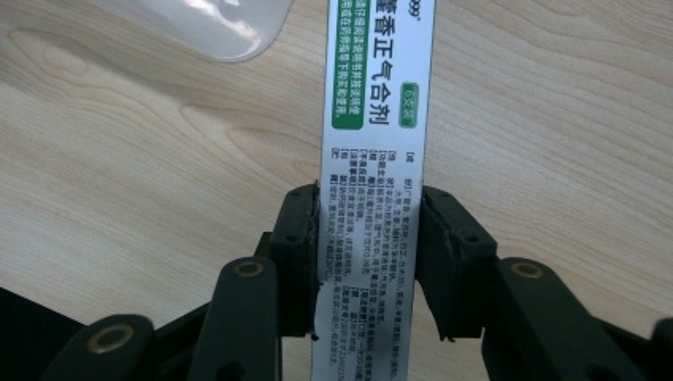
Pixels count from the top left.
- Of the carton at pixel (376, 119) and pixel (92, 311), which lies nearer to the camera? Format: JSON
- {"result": "carton at pixel (376, 119)"}
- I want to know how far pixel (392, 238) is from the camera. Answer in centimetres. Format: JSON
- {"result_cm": 9.4}
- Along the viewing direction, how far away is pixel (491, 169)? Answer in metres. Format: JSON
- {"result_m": 0.183}
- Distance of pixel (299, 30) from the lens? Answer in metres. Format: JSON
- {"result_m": 0.178}
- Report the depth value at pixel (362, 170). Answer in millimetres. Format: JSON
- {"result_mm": 92}
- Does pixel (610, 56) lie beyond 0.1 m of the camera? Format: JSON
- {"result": true}
